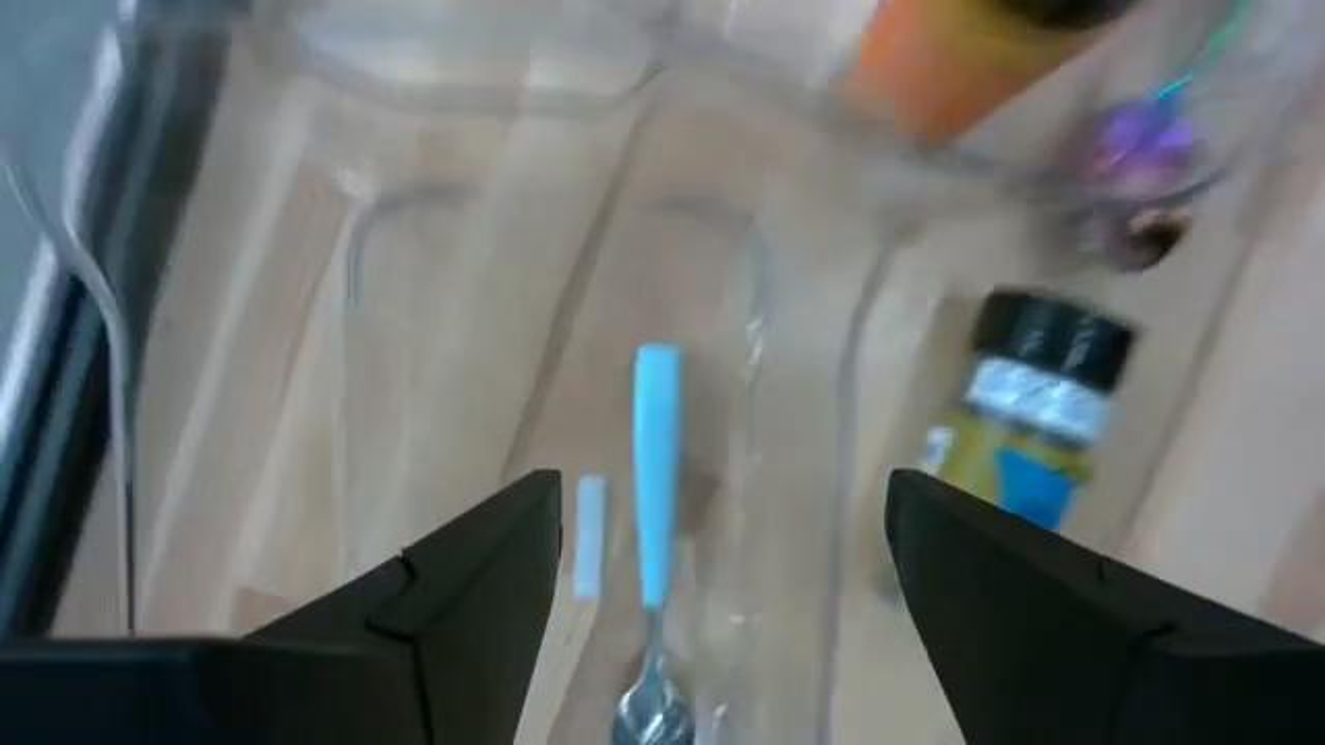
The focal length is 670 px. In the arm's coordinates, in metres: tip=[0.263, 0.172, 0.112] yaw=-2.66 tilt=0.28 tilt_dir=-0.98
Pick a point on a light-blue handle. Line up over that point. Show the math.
Light-blue handle: pixel (659, 354)
Where the gripper would land: (709, 408)
Offset right in the picture ≈ -0.018 m
Offset up in the picture ≈ 0.018 m
Picture right, in the arm's axes = (cos(yaw), sin(yaw)) = (cos(-2.66), sin(-2.66)) = (-0.886, -0.463)
Picture up, in the arm's axes = (-sin(yaw), cos(yaw)) = (0.463, -0.886)
Move = offset right × picture right + offset up × picture up = -0.018 × (-0.886, -0.463) + 0.018 × (0.463, -0.886) = (0.024, -0.008) m
Goal = tip + move = (0.263, 0.172) + (0.024, -0.008) = (0.287, 0.164) m
Distance to move = √(0.024² + (-0.008)²) = 0.025 m
Already lined up (within 0.02 m)? 0.025 ≥ 0.02, so no
